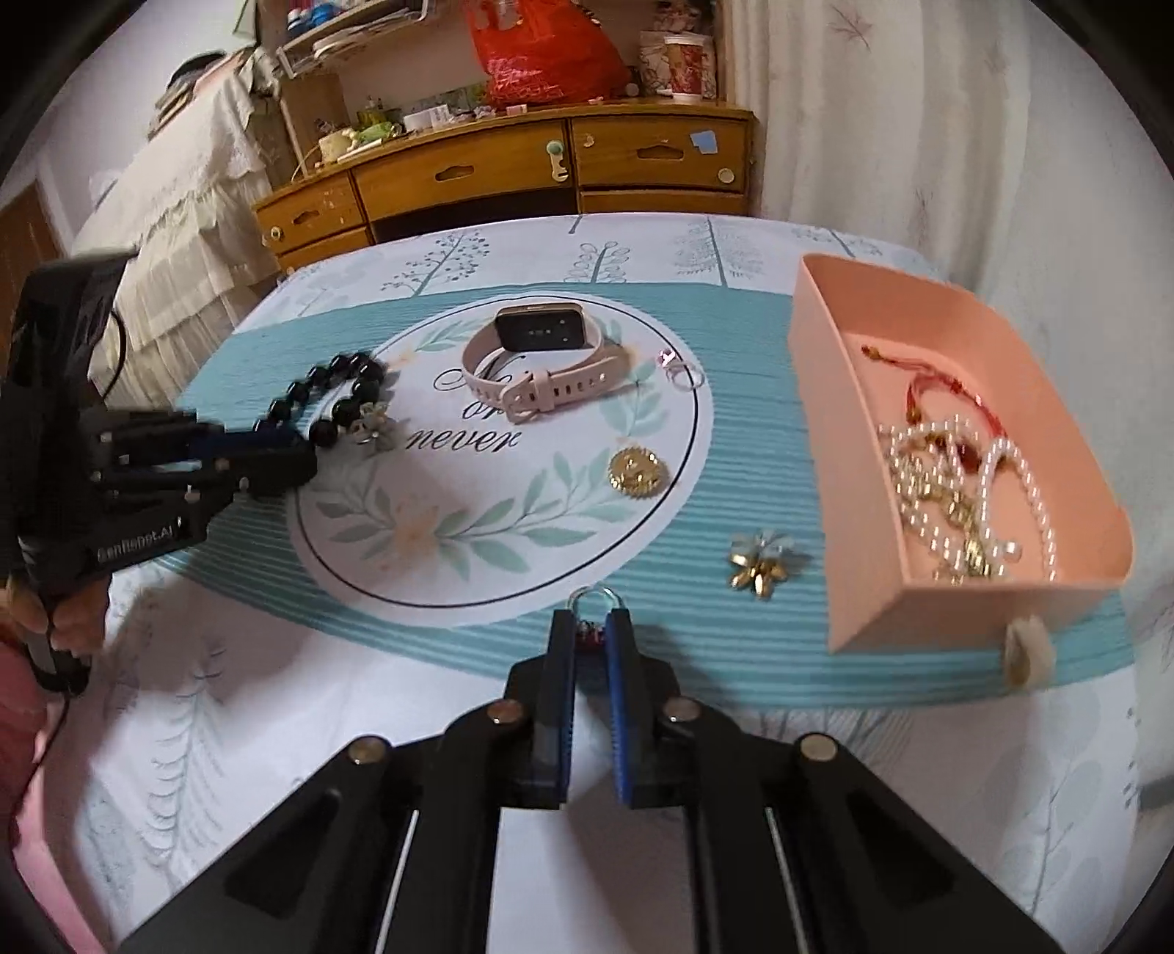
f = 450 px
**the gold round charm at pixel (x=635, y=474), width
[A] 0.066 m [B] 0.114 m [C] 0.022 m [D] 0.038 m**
C

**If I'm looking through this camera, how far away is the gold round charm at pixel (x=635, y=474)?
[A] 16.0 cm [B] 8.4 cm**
A

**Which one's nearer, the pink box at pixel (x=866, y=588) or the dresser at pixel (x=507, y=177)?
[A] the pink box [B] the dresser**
A

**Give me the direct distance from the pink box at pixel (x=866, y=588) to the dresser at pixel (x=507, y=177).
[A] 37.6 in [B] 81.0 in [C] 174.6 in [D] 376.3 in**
A

